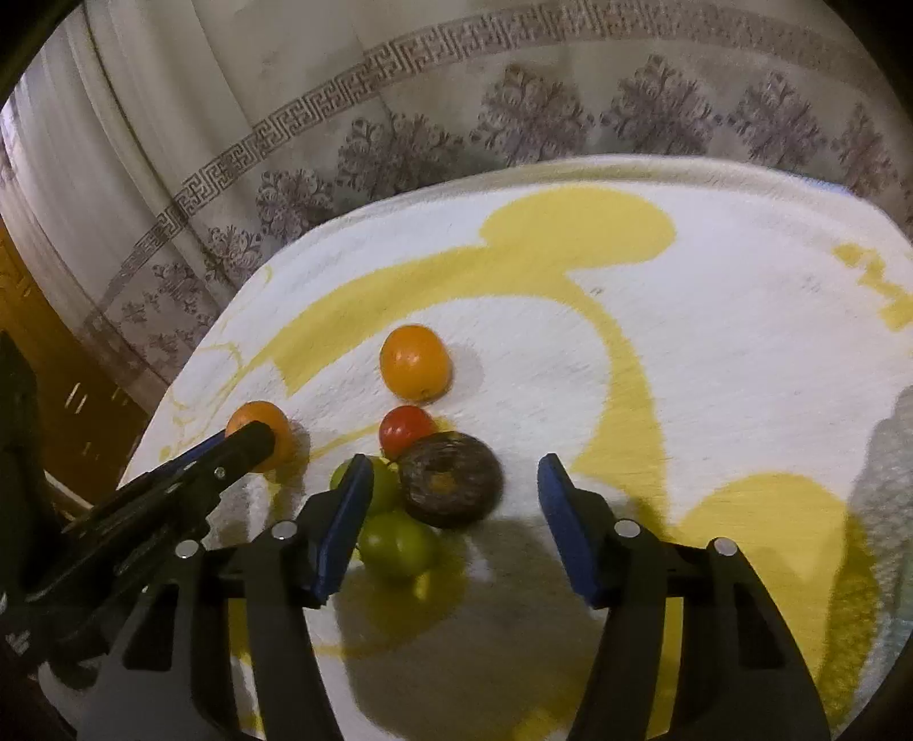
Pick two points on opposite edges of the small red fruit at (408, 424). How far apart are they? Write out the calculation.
Actual size ≈ 2.6 cm
Edges: (380, 445), (426, 412)
Size in pixels = sqrt((426 - 380)^2 + (445 - 412)^2) = 57 px
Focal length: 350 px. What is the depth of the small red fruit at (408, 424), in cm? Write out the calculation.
Depth = focal length * actual size / size in pixels = 350 * 2.6 / 57 = 16.0 cm
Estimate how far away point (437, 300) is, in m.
0.22
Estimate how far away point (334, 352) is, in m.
0.23
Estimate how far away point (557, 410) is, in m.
0.15
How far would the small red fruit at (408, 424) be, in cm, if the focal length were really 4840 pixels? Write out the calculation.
Depth = focal length * actual size / size in pixels = 4840 * 2.6 / 57 = 220.8 cm
